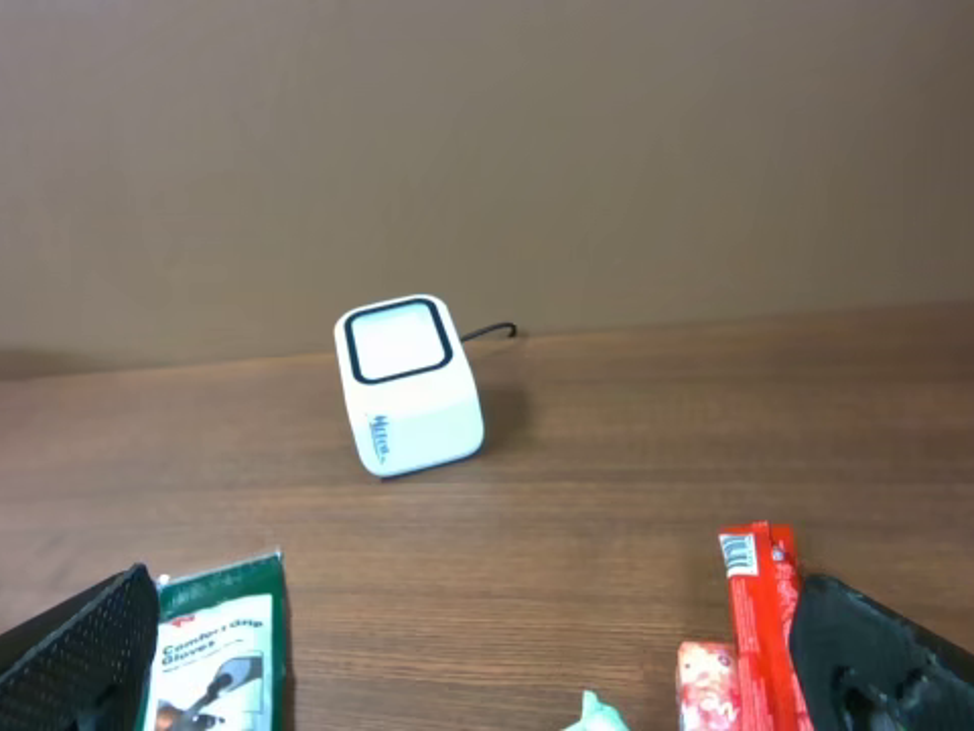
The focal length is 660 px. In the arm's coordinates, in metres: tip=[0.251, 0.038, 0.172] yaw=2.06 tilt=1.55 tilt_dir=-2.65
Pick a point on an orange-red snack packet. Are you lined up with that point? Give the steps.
Orange-red snack packet: at (705, 677)
Going straight down, the gripper lands: below the image
Error right in the image ≈ 0.065 m
Error up in the image ≈ 0.108 m
Image right, in the arm's axes = (cos(yaw), sin(yaw)) = (cos(2.06), sin(2.06)) = (-0.470, 0.883)
Image up, in the arm's axes = (-sin(yaw), cos(yaw)) = (-0.883, -0.470)
Move = error right · image right + error up · image up = 0.065 · (-0.470, 0.883) + 0.108 · (-0.883, -0.470) = (-0.126, 0.007) m
Target = tip + move = (0.251, 0.038) + (-0.126, 0.007) = (0.125, 0.045) m
Distance to move = √((-0.126)² + 0.007²) = 0.126 m
Lined up (within 0.02 m)? 0.126 ≥ 0.02, so no
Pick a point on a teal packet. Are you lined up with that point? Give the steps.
Teal packet: at (218, 677)
Going straight down, the gripper lands: below the image
Error right in the image ≈ -0.155 m
Error up in the image ≈ 0.148 m
Image right, in the arm's axes = (cos(yaw), sin(yaw)) = (cos(2.06), sin(2.06)) = (-0.470, 0.883)
Image up, in the arm's axes = (-sin(yaw), cos(yaw)) = (-0.883, -0.470)
Move = error right · image right + error up · image up = -0.155 · (-0.470, 0.883) + 0.148 · (-0.883, -0.470) = (-0.058, -0.206) m
Target = tip + move = (0.251, 0.038) + (-0.058, -0.206) = (0.193, -0.168) m
Distance to move = √((-0.058)² + (-0.206)²) = 0.214 m
Lined up (within 0.02 m)? 0.214 ≥ 0.02, so no
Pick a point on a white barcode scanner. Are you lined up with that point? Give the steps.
White barcode scanner: at (406, 374)
Going straight down, the gripper lands: below the image
Error right in the image ≈ -0.070 m
Error up in the image ≈ 0.340 m
Image right, in the arm's axes = (cos(yaw), sin(yaw)) = (cos(2.06), sin(2.06)) = (-0.470, 0.883)
Image up, in the arm's axes = (-sin(yaw), cos(yaw)) = (-0.883, -0.470)
Move = error right · image right + error up · image up = -0.070 · (-0.470, 0.883) + 0.340 · (-0.883, -0.470) = (-0.267, -0.222) m
Target = tip + move = (0.251, 0.038) + (-0.267, -0.222) = (-0.016, -0.184) m
Distance to move = √((-0.267)² + (-0.222)²) = 0.347 m
Lined up (within 0.02 m)? 0.347 ≥ 0.02, so no
